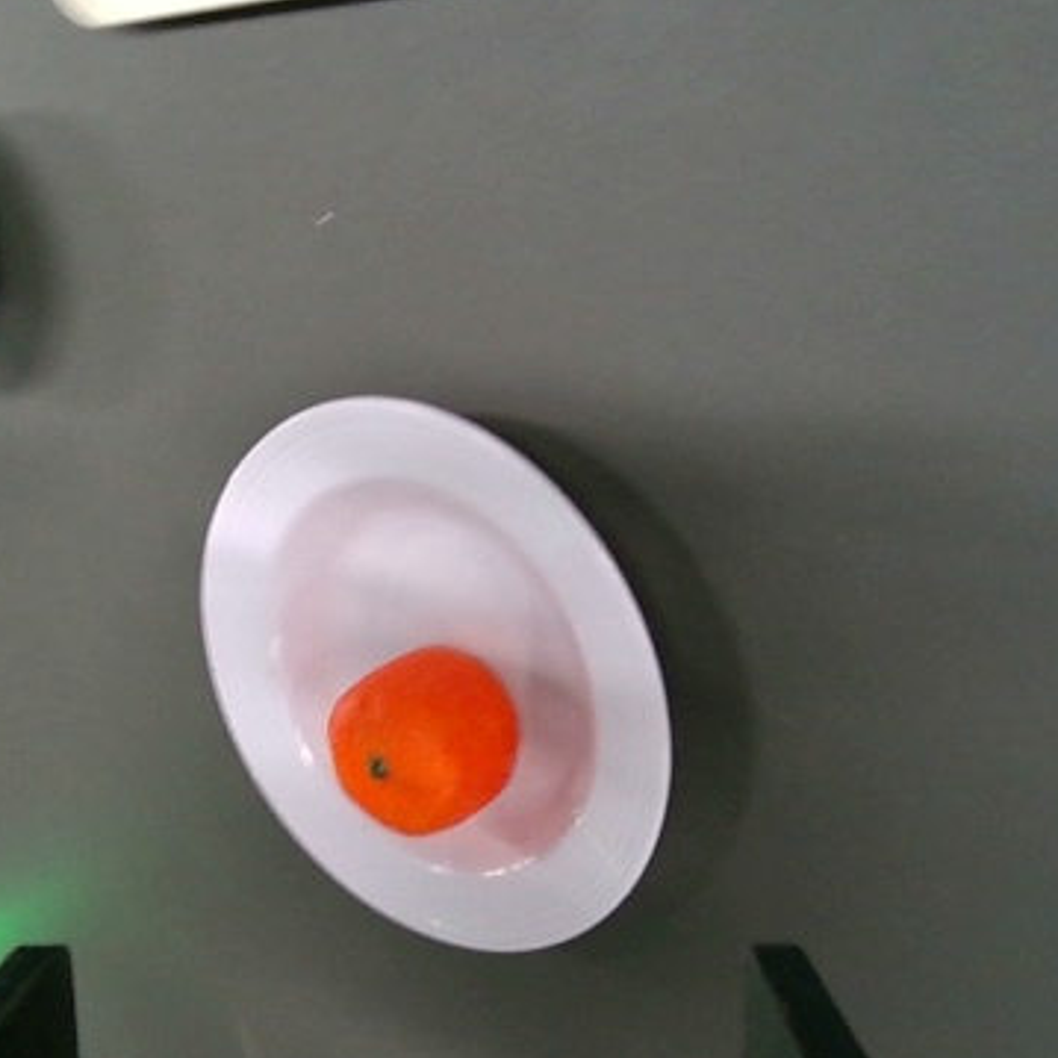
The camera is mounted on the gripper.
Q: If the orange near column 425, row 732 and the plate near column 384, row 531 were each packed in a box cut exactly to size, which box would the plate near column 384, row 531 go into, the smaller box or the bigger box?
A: The bigger box.
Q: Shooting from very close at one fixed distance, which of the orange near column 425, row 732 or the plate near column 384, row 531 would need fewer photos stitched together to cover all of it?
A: The orange.
